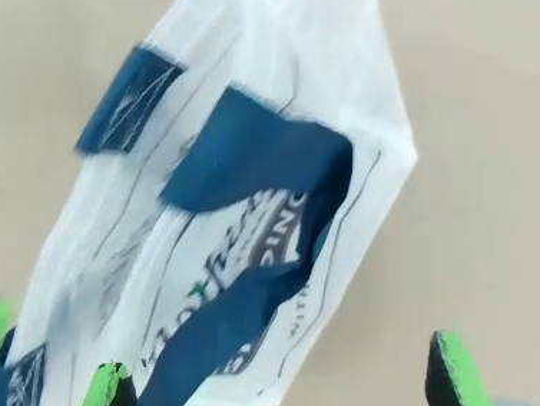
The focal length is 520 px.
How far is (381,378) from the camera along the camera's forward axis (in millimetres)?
429

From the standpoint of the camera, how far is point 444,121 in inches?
15.29

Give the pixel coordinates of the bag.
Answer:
[238,170]

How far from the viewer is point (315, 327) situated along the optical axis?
1.388ft

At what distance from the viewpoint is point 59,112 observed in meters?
0.398

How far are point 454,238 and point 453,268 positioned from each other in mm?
26

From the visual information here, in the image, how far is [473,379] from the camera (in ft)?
0.345

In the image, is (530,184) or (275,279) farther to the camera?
(530,184)

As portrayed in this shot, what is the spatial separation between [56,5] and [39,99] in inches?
3.19

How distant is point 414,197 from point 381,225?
35 millimetres

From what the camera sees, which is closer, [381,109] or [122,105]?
[122,105]

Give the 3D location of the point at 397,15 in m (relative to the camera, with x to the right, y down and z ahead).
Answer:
(0.100, -0.144, 0.375)

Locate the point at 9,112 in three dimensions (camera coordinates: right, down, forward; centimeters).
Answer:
(-22.1, -7.9, 40.0)

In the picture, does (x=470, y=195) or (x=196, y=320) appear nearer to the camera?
(x=196, y=320)

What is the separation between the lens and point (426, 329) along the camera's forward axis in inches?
16.52

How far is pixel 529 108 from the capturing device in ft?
1.256

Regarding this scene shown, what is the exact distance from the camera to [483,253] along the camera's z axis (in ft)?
1.331

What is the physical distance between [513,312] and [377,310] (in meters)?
0.125
